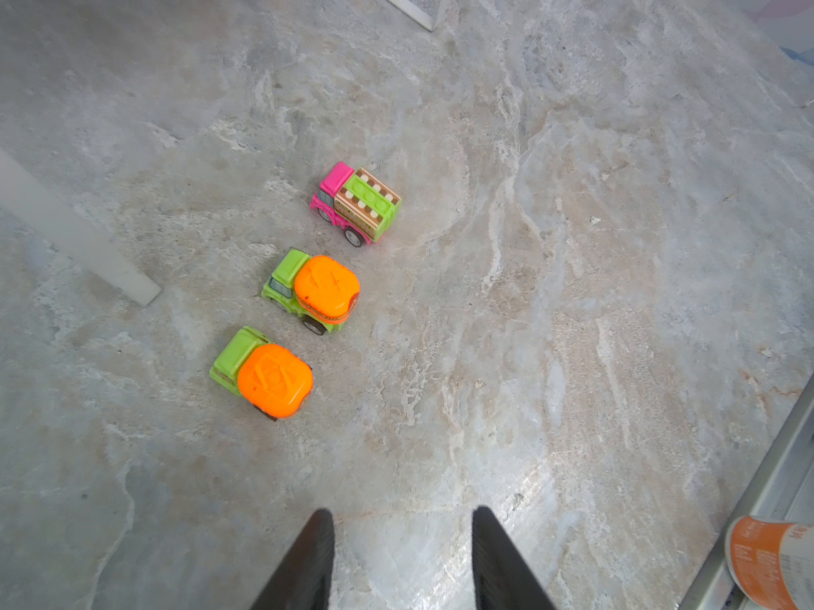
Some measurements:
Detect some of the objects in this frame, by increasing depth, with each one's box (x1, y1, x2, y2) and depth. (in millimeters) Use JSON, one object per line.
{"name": "green and orange toy truck", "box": [209, 326, 314, 420], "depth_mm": 151}
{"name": "pink and green toy truck", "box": [310, 162, 402, 247], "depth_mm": 191}

